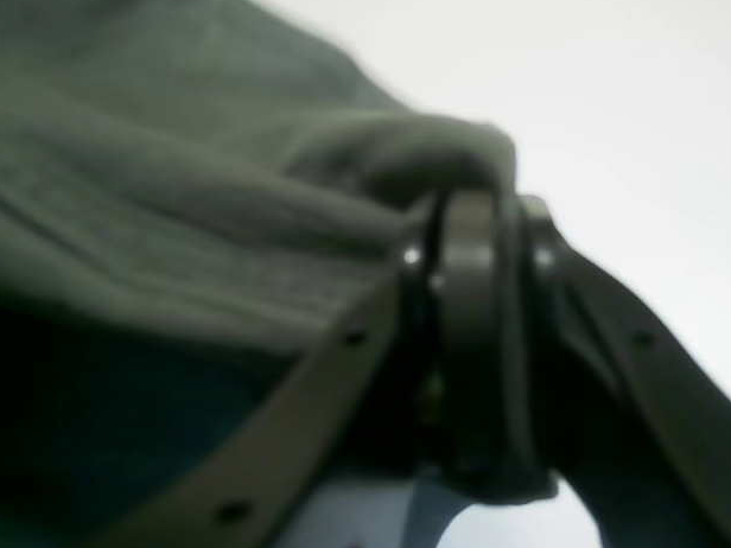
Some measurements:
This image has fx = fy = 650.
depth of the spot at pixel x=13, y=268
16 centimeters.
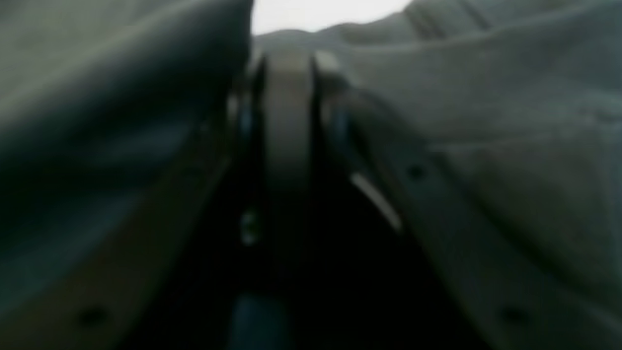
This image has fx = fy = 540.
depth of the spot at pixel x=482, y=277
6 centimeters.
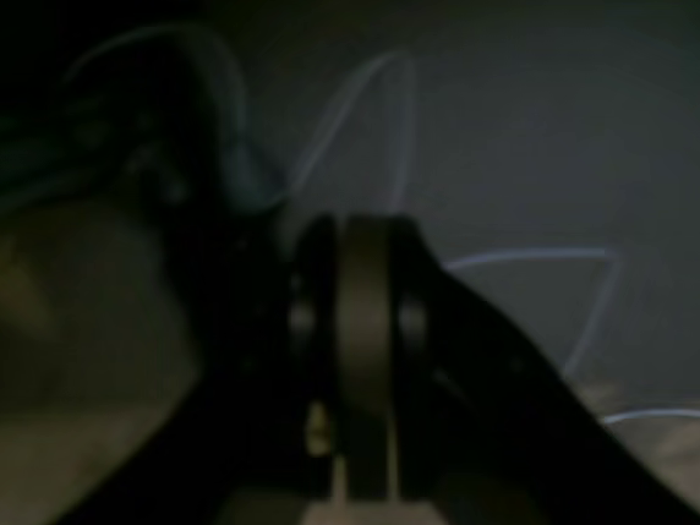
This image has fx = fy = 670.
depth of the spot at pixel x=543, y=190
60 centimeters.
